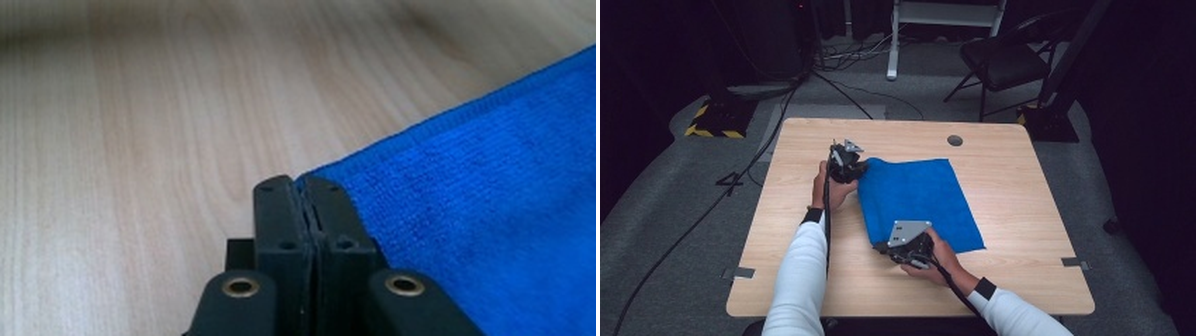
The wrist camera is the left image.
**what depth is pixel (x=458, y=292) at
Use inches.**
6.0 in

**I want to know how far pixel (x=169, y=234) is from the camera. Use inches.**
5.8 in

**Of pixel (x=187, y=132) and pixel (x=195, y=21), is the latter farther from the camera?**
Yes

